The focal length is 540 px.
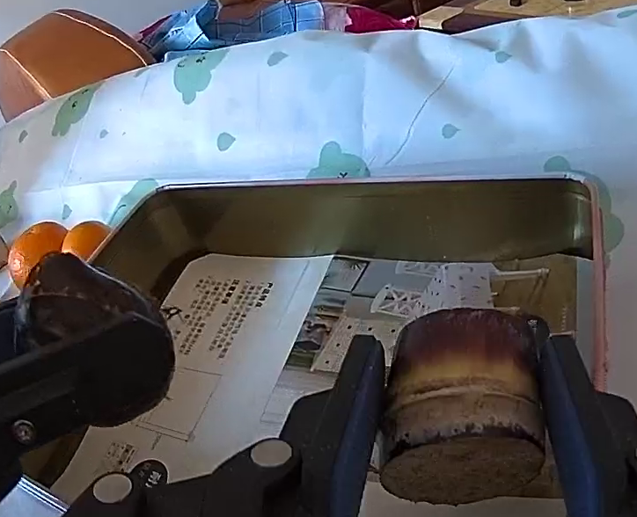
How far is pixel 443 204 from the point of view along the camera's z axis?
0.199 metres

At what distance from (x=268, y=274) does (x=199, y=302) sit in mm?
37

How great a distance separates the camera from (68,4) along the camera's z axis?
2.148m

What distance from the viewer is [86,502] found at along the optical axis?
75 mm

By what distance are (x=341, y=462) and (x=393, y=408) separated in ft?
0.085

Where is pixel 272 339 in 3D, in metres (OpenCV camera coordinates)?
(-0.020, 0.033, 0.222)

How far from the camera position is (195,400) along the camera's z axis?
0.686 feet

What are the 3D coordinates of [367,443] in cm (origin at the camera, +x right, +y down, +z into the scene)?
(0.8, 3.5, 9.7)

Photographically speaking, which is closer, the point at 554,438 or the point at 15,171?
the point at 554,438

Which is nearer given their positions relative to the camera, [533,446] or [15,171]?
[533,446]

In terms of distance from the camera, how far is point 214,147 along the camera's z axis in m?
0.333

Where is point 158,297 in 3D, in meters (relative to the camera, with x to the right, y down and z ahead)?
(-0.080, 0.020, 0.261)

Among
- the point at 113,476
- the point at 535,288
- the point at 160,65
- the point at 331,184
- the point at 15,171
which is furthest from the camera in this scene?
the point at 15,171

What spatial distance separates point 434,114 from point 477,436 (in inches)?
7.90

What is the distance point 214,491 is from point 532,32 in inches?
10.50

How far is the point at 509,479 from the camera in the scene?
0.348 feet

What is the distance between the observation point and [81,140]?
39.0 cm

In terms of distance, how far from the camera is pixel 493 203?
19.1 cm

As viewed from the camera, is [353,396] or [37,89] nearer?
[353,396]

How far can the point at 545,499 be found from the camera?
0.134 meters

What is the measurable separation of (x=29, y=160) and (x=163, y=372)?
0.385 metres

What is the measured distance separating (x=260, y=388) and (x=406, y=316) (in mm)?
63

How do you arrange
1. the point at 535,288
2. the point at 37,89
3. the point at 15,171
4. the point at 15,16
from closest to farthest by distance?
the point at 535,288
the point at 15,171
the point at 37,89
the point at 15,16
